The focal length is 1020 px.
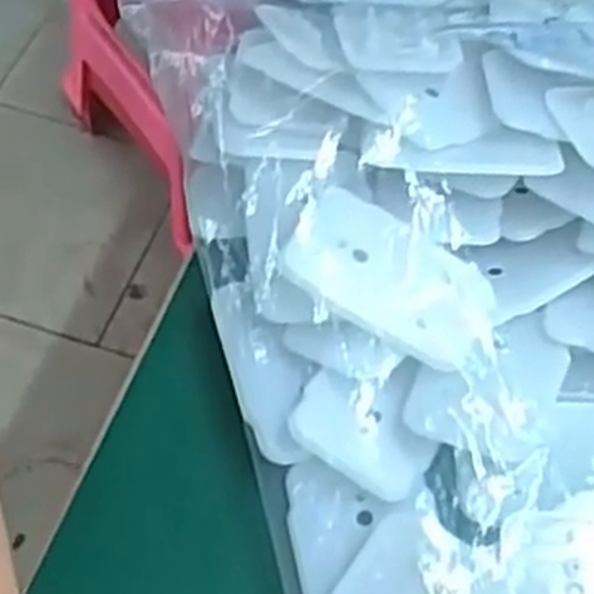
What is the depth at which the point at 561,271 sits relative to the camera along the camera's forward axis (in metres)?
0.354

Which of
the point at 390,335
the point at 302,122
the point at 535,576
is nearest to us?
the point at 535,576

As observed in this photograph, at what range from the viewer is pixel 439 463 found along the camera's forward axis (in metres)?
0.323

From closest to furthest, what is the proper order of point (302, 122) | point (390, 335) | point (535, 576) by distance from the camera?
point (535, 576) → point (390, 335) → point (302, 122)

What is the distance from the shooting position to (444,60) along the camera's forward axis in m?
0.359

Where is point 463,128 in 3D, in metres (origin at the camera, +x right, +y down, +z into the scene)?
(0.058, -0.059, 0.355)

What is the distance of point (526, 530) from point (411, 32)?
184mm

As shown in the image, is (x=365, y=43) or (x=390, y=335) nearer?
(x=390, y=335)

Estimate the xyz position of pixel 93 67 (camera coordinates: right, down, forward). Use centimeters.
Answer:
(-23.8, -26.8, 119.3)

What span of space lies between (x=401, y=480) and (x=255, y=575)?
5.3cm

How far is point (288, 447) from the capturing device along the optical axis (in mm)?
321

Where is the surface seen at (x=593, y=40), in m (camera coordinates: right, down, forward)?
(0.109, -0.094, 0.371)

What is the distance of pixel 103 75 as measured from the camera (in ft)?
3.912

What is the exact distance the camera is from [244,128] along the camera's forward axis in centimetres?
36.5

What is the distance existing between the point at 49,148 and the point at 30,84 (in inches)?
5.65

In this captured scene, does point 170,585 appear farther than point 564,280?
No

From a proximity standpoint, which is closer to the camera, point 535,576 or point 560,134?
point 535,576

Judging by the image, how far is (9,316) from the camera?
3.933 feet

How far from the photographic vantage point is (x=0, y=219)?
4.142ft

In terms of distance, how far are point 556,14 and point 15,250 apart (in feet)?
3.191

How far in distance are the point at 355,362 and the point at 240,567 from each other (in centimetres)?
7.2

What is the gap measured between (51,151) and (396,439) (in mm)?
1081

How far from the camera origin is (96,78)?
120.1 cm
